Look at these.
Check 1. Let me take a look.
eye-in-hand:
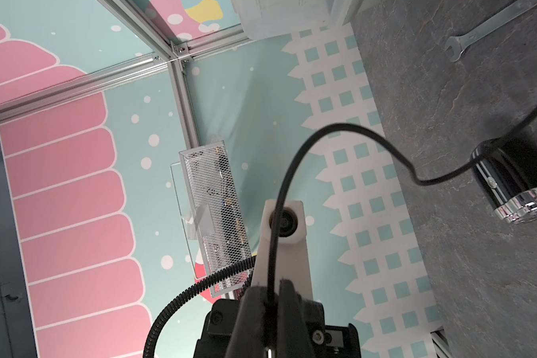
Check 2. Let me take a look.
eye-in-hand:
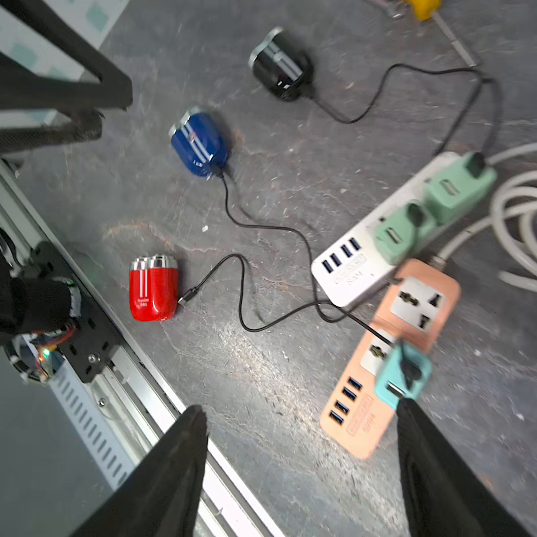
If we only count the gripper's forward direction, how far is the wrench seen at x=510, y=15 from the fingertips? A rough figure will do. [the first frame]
It's 181 mm.
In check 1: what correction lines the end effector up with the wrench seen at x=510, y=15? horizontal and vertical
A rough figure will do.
Slide 197 mm right and 87 mm up.
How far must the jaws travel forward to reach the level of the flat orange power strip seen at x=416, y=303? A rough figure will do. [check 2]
Roughly 149 mm.
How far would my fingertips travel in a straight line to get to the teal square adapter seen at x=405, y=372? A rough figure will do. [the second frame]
Something like 134 mm.
